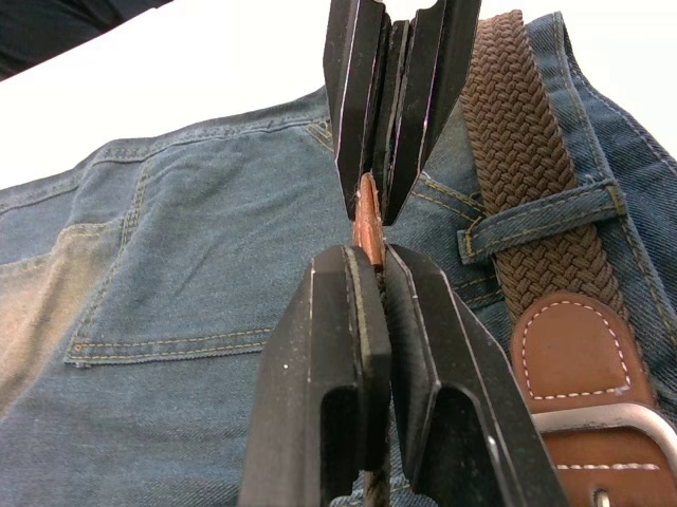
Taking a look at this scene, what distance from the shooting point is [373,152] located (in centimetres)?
10.7

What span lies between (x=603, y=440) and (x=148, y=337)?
0.188 m

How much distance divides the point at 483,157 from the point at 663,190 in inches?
2.55

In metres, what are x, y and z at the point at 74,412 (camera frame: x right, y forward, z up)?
(-0.118, 0.185, -0.073)

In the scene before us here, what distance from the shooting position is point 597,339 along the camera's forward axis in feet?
0.383

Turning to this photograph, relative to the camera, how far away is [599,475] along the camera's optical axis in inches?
4.05

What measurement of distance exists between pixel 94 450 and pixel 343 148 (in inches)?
6.48

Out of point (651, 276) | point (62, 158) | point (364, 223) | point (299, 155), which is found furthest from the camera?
point (62, 158)

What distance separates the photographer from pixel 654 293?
119 millimetres

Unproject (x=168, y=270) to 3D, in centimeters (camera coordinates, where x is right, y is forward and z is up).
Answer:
(-9.2, 22.7, -1.1)

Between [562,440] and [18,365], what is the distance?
254 millimetres

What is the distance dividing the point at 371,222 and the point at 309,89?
225 millimetres

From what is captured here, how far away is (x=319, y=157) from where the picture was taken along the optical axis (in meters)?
0.239

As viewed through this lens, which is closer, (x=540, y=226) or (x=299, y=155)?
(x=540, y=226)

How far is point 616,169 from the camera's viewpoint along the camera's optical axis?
0.519 ft

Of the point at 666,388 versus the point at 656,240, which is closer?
the point at 666,388

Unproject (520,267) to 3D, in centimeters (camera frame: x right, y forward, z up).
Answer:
(6.3, 14.1, -0.6)

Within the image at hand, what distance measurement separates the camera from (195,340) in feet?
0.636

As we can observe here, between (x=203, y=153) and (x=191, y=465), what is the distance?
18.4cm

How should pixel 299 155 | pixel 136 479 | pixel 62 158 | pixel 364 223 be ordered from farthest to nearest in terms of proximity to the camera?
1. pixel 62 158
2. pixel 299 155
3. pixel 136 479
4. pixel 364 223

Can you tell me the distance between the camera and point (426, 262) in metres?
0.080

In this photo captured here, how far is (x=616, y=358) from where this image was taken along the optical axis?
0.111 meters

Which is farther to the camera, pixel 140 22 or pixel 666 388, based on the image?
pixel 140 22
